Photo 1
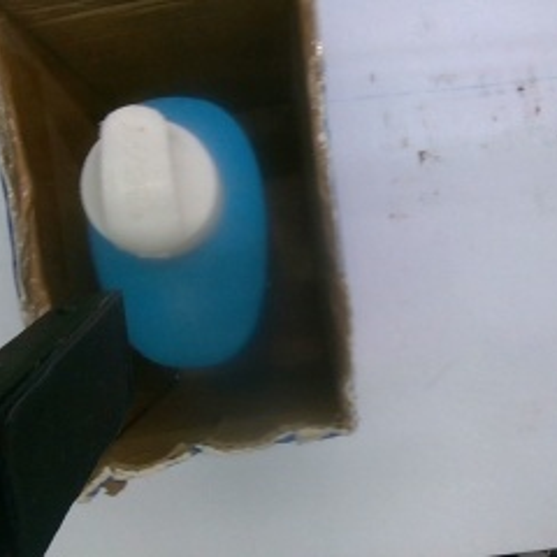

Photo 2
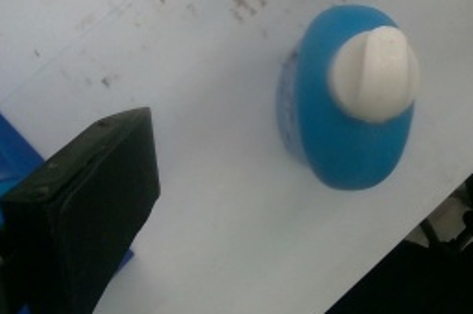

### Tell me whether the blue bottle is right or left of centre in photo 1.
Left

